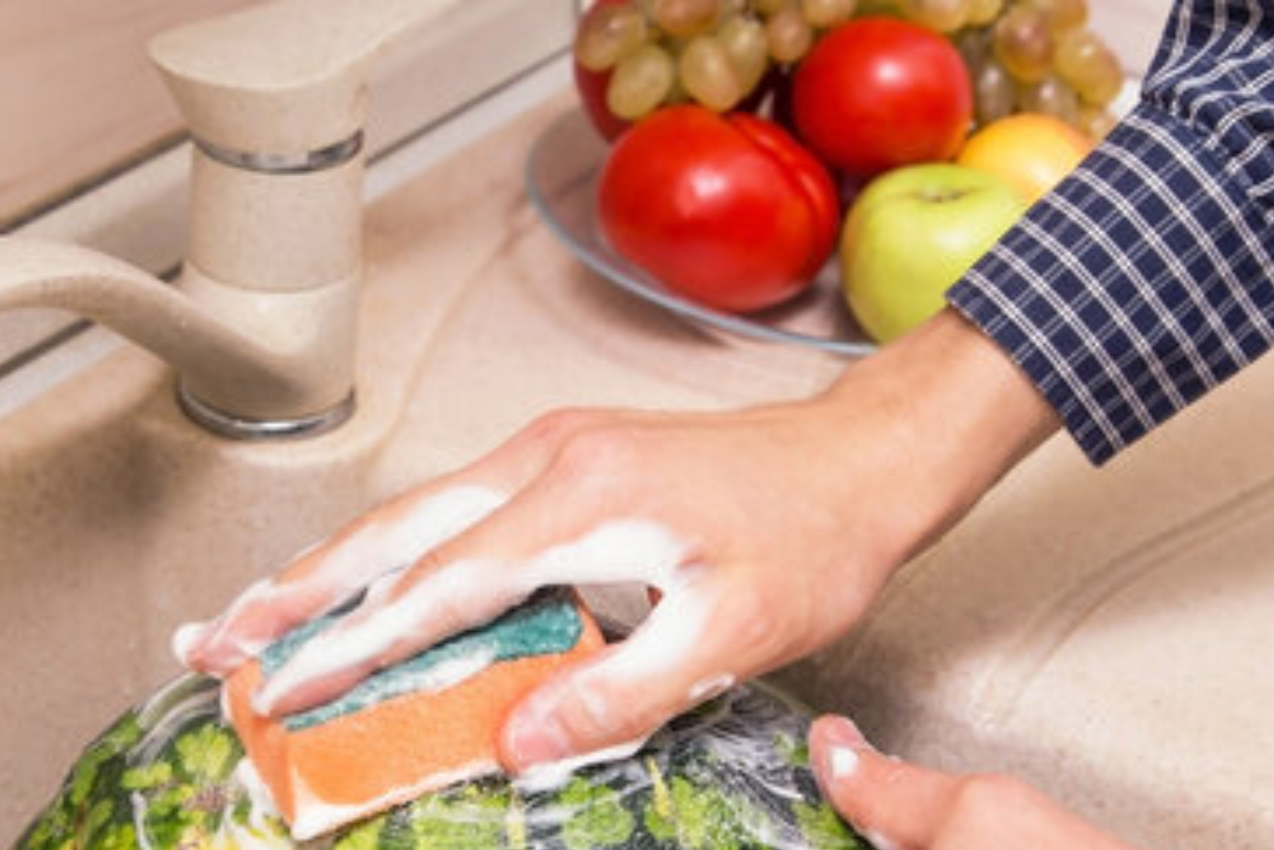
I'm trying to tell which is farther from the camera, the sponge at (404, 715) or the fruit bowl.
fruit bowl

Which one is more distant from the lens: point (635, 463) or the apple at (918, 239)?
apple at (918, 239)

what is distance of the red tomato at (719, 208) to the camera
Use cm. Leave out the unit.
117.6

How far is the sponge at (404, 715) located from the fruit bowl at (582, 236) in cm? Leave out the unit.
34.3

